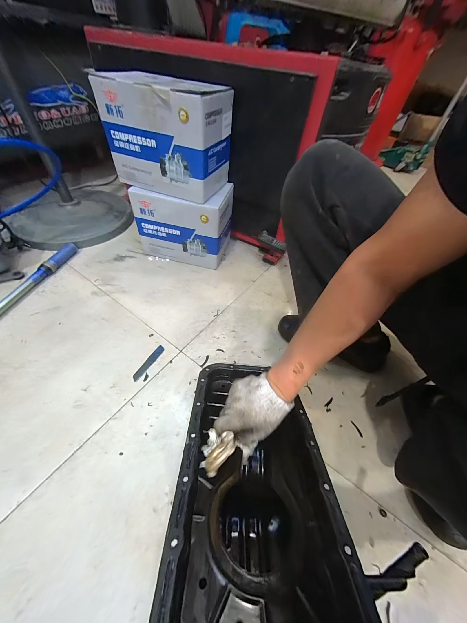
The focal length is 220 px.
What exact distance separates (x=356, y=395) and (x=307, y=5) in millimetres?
884

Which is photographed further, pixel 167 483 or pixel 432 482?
pixel 167 483

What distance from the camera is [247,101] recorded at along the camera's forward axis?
0.566 meters

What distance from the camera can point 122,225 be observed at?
0.859 meters

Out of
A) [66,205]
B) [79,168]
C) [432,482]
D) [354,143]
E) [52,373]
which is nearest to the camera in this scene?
[432,482]

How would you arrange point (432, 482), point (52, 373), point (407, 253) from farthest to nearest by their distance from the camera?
point (52, 373) → point (432, 482) → point (407, 253)

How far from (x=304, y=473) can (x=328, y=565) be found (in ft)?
0.305

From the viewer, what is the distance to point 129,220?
0.880m

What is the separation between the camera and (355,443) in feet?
1.466

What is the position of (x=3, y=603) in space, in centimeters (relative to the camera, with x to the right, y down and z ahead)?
(-30.9, 39.2, 29.0)

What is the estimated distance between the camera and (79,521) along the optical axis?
0.342 metres

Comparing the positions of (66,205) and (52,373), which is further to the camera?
(66,205)

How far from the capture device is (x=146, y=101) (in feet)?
1.514

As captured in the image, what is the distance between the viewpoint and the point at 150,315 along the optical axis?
0.610 metres

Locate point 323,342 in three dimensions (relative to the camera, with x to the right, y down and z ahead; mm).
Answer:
(136, 47, 326)

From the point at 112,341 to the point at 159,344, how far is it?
0.121 m

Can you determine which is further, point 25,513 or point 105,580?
point 25,513

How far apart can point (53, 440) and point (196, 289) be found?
1.595 ft

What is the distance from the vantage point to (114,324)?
584 millimetres

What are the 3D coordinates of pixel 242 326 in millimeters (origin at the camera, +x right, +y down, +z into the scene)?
(27, 43, 615)

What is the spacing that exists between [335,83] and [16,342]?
0.958m

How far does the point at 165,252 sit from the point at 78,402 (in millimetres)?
506

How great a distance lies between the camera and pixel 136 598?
0.991 feet
